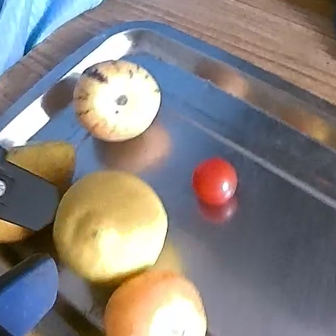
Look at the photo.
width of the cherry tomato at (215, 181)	2.5 cm
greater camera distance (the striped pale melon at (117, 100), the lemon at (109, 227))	the striped pale melon
